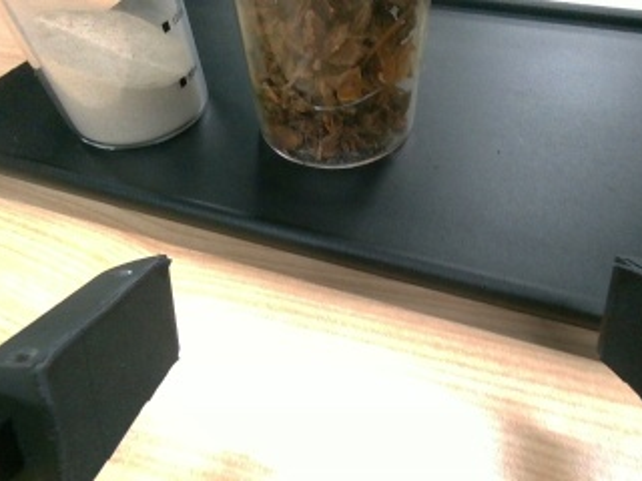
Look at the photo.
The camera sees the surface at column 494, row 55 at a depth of 0.209 m.
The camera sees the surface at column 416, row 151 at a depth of 0.168 m.
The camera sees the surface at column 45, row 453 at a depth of 0.059 m.
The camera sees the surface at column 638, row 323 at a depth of 0.077 m.
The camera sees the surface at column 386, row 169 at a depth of 0.163 m.
